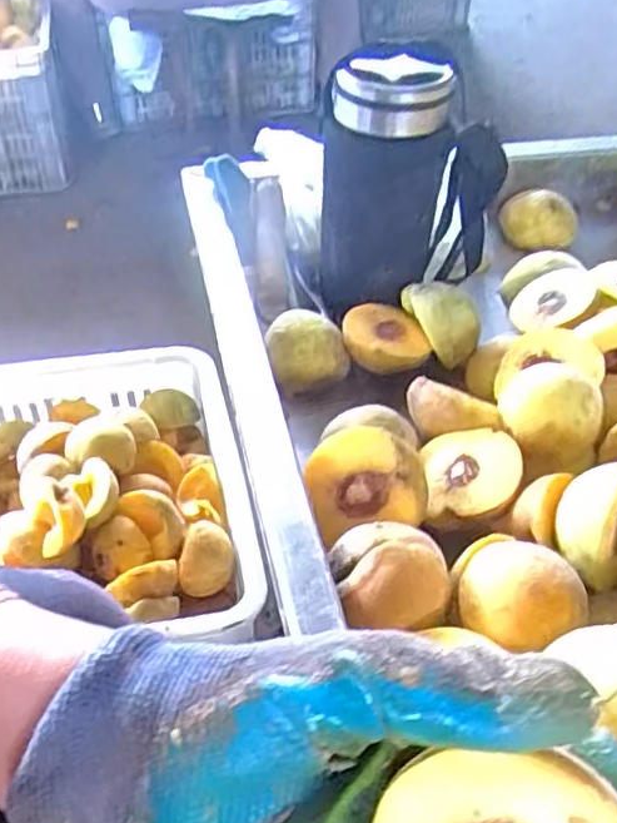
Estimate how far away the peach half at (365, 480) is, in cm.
42.6
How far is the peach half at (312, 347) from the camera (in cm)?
53.9
